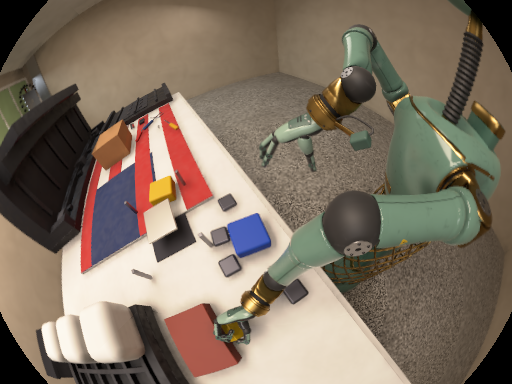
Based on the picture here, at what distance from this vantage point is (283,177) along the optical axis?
5.121ft

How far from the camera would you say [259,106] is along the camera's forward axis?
2.485m

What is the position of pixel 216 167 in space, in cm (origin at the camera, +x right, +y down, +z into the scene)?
(-16.3, -10.1, 68.5)

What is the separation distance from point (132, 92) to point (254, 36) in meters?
2.936

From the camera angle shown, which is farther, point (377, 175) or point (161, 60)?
point (161, 60)

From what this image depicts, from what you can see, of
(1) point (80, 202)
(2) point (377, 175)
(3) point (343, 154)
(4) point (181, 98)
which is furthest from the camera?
(3) point (343, 154)

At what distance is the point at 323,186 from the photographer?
4.765ft

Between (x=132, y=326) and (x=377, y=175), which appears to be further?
(x=377, y=175)

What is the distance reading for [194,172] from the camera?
0.658m

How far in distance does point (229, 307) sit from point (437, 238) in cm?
46.2

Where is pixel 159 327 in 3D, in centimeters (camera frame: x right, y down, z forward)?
(-28.7, 40.3, 33.4)

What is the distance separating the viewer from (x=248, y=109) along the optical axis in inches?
96.71

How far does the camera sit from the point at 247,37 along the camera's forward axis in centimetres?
272.4

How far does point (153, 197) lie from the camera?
540 millimetres

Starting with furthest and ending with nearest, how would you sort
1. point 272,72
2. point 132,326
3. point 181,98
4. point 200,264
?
point 272,72
point 181,98
point 200,264
point 132,326

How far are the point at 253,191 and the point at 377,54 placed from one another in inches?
21.97

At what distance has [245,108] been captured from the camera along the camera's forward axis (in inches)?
98.05

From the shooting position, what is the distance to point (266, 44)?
119.57 inches

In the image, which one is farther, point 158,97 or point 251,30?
point 251,30

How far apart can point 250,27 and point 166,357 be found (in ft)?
15.490

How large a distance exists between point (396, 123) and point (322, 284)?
445 millimetres

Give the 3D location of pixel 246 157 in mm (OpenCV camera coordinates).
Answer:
(-101, -365, 1776)

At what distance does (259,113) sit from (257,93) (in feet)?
2.854
